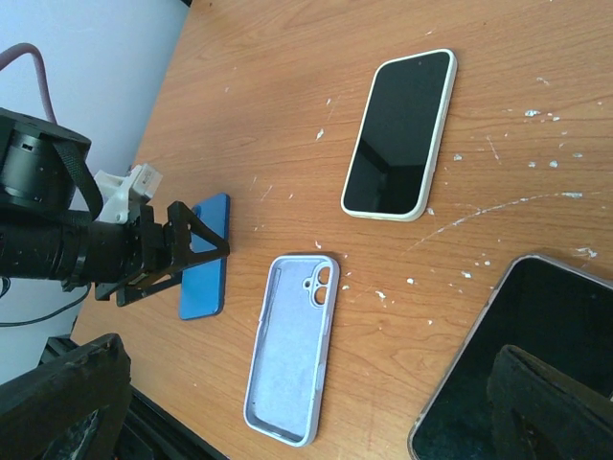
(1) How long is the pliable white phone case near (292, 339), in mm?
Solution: It's about 153 mm long.
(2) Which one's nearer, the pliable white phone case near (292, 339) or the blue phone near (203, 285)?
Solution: The closer one is the pliable white phone case.
